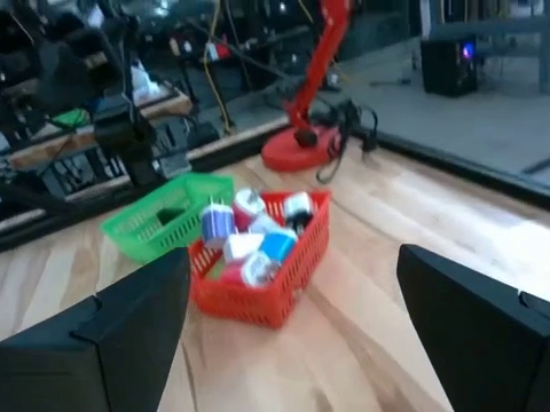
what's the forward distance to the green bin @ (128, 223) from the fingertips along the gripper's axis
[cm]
35.2
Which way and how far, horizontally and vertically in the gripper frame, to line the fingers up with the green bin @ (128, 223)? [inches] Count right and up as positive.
-7.7, -5.4
